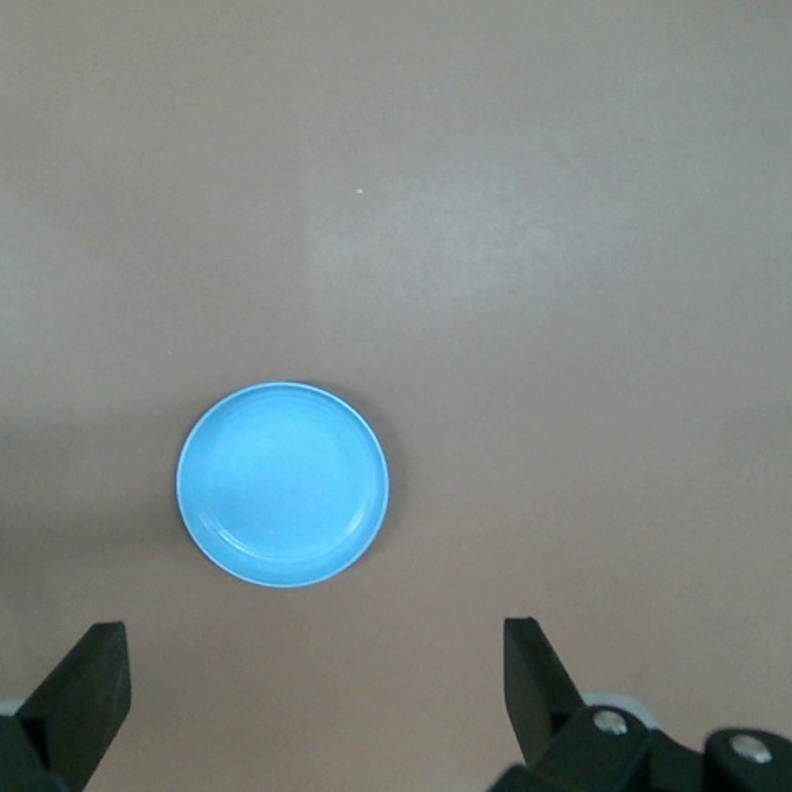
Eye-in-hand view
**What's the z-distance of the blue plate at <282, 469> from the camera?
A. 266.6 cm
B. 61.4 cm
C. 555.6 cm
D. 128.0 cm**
B. 61.4 cm

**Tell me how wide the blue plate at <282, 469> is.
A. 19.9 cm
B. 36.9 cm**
A. 19.9 cm

